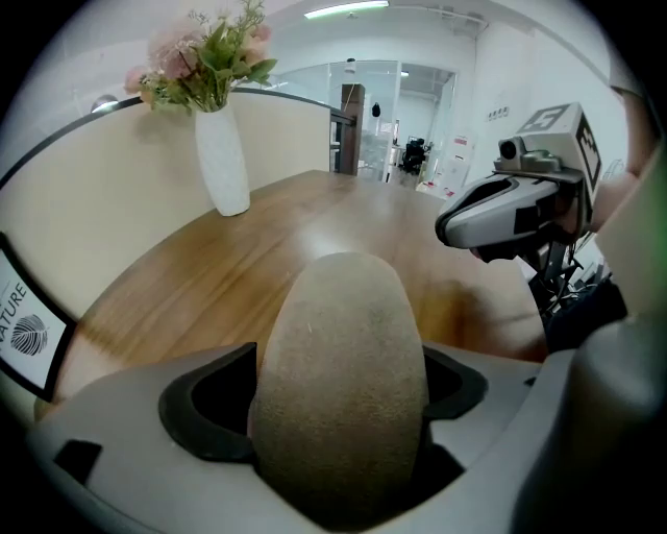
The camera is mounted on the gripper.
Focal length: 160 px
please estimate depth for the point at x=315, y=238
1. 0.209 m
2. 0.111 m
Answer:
1.
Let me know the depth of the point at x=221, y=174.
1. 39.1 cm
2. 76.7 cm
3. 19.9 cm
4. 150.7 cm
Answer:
3.
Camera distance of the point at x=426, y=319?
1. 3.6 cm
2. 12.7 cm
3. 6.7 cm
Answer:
2.
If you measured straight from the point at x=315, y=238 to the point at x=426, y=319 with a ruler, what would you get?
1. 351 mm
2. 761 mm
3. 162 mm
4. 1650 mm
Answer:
3.
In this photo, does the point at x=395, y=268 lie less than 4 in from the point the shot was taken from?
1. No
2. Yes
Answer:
1.
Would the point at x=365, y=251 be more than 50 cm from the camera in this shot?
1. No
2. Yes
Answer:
1.
